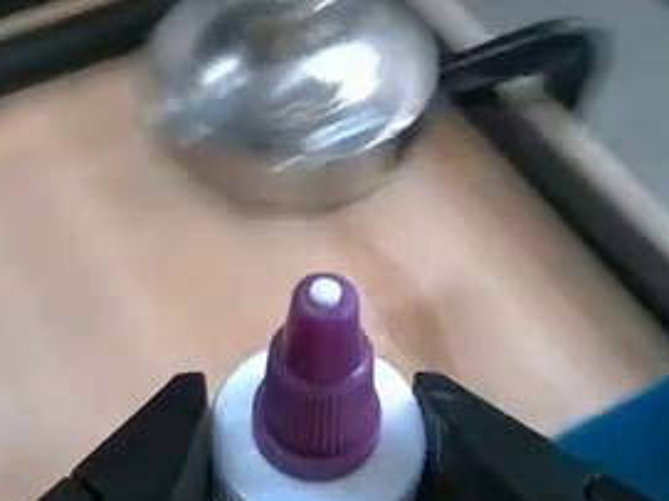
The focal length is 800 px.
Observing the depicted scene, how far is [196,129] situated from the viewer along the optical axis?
33.9 cm

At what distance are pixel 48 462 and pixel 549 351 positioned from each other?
198mm

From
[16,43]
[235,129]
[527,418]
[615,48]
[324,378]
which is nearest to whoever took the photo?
[324,378]

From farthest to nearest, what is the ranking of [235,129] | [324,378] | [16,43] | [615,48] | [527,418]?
[615,48], [16,43], [235,129], [527,418], [324,378]

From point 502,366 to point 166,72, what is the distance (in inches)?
7.45

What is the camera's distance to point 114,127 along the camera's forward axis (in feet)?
1.246

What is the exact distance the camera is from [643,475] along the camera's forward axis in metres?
0.300

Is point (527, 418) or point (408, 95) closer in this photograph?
point (527, 418)

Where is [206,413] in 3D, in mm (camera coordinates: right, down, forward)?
(-15, 19, 91)

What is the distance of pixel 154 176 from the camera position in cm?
36.4

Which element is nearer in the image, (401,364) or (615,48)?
(401,364)

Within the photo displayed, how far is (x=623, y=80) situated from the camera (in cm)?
168.3

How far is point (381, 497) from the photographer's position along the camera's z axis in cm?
9.1

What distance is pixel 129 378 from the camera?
1.000 feet

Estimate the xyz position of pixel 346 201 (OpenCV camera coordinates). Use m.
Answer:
(0.004, -0.022, 0.358)

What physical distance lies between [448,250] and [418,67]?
83 mm

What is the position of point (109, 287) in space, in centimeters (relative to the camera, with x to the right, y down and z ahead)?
(-9.5, 1.6, 32.8)

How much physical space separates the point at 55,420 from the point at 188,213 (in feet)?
0.360

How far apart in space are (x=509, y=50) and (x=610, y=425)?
0.195 meters

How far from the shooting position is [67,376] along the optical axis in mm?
303

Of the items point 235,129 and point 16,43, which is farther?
point 16,43

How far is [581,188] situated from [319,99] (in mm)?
117

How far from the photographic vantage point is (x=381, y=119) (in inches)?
13.78
